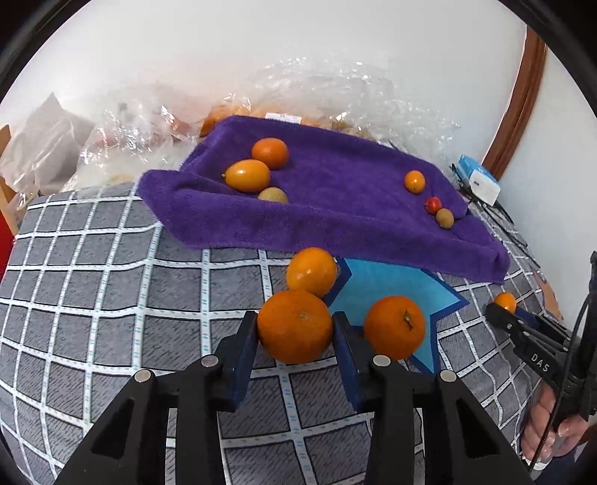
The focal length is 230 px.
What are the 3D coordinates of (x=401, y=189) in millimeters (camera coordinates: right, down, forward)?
(147, -96, 284)

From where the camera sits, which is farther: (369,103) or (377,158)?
(369,103)

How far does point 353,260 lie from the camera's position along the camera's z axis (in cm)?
18.5

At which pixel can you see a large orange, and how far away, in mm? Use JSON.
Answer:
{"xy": [294, 326], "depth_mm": 100}

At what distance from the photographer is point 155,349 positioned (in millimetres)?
109

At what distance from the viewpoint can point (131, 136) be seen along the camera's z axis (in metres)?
0.20

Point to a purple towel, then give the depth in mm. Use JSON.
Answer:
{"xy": [335, 194], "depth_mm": 238}

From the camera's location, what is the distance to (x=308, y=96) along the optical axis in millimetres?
325

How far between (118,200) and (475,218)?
0.42m

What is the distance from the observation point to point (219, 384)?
0.217ft

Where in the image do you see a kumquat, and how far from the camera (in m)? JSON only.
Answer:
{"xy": [247, 175], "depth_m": 0.193}

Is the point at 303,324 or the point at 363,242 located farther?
the point at 363,242

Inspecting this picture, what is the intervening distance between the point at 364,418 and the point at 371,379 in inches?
2.46

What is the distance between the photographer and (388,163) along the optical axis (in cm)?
31.3

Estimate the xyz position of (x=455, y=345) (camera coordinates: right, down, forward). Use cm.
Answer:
(13.4, 7.2, 14.8)

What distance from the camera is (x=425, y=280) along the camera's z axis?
18.8cm

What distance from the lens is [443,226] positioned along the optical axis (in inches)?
9.46

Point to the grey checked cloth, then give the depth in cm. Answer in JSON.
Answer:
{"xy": [112, 298], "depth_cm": 12.1}

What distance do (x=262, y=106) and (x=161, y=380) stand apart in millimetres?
381

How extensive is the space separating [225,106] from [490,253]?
1.397 feet

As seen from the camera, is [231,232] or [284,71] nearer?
[231,232]
